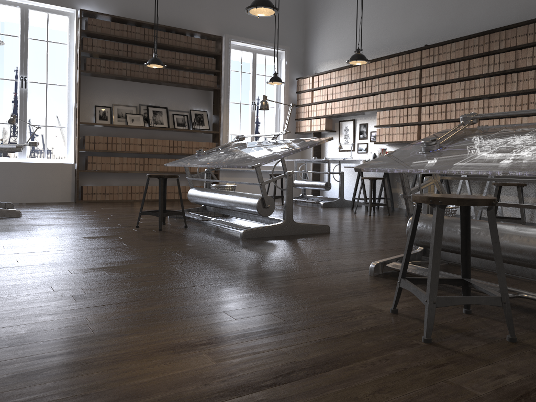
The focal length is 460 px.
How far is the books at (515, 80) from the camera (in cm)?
568.4
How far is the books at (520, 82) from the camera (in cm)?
562.7
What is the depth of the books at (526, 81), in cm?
556.7
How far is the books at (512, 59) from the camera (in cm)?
570.4
